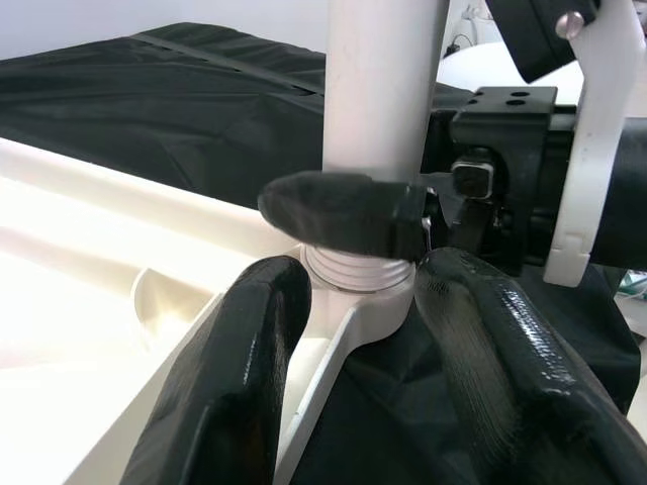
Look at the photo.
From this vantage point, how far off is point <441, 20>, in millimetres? The estimated depth of point <441, 20> from the camera is 126 millimetres.
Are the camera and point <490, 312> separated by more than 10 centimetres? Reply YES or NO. NO
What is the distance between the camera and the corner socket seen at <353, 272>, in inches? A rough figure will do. Relative to the camera, the corner socket seen at <353, 272> sits at a depth of 6 inches.
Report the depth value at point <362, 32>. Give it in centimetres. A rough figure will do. The estimated depth of point <362, 32> from the camera is 12 centimetres.
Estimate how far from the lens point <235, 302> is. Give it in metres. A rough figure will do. Relative to the camera, point <235, 302> sits at a depth of 0.07 metres.
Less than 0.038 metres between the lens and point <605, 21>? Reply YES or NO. NO
